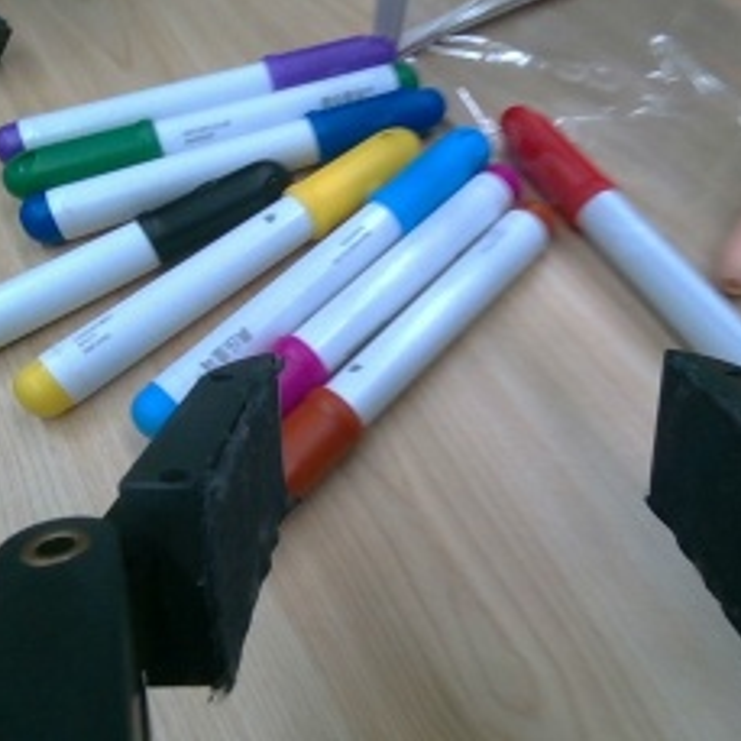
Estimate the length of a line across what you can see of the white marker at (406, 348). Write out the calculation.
Actual span ≈ 1.4 cm
Endpoints: (386, 329), (426, 367)
Span in pixels = √((426 - 386)² + (367 - 329)²) = 55 px
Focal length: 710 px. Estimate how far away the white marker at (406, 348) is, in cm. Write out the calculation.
Distance from the camera = focal length · actual span / span in pixels = 710 · 1.4 / 55 = 18.1 cm
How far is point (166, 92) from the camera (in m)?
0.23
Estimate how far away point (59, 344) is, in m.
0.18
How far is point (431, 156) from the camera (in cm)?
21.4
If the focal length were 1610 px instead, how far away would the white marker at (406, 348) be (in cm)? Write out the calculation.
Distance from the camera = focal length · actual span / span in pixels = 1610 · 1.4 / 55 = 41.0 cm
